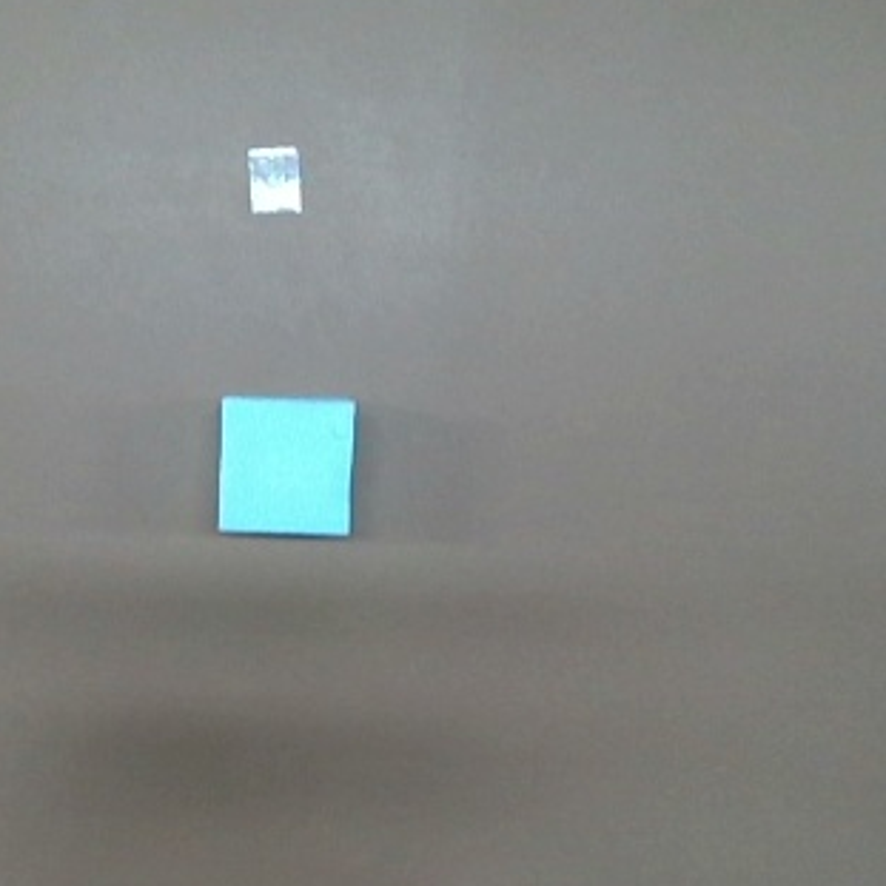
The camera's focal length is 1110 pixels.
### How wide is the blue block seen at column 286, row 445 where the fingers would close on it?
About 0.060 meters

